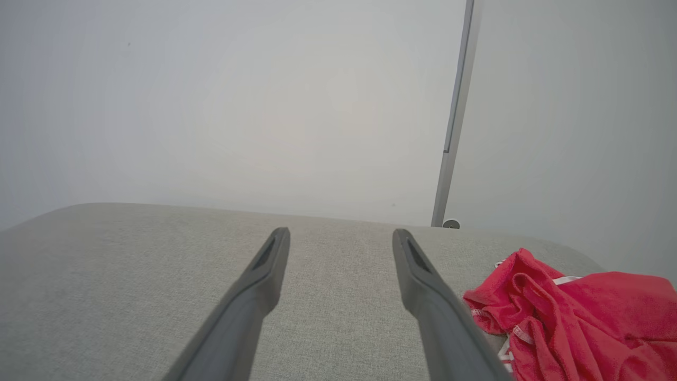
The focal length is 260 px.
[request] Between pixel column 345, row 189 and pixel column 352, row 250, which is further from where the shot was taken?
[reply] Pixel column 345, row 189
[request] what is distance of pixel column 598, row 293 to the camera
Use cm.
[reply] Roughly 23.7cm
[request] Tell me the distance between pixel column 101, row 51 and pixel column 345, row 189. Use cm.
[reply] Roughly 71.0cm
